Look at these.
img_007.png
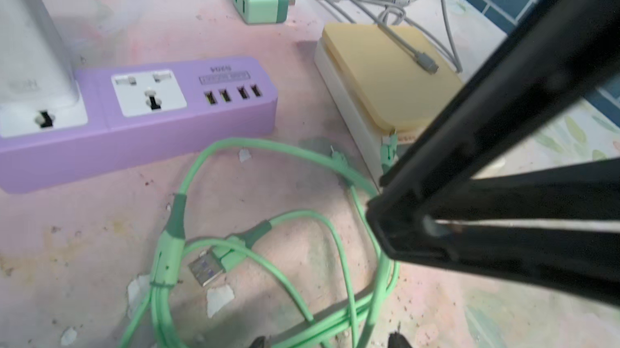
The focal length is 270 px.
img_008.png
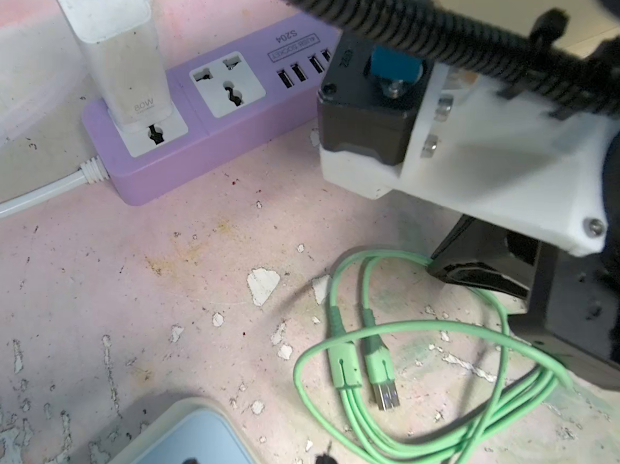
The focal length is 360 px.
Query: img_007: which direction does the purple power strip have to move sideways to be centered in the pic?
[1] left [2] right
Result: 2
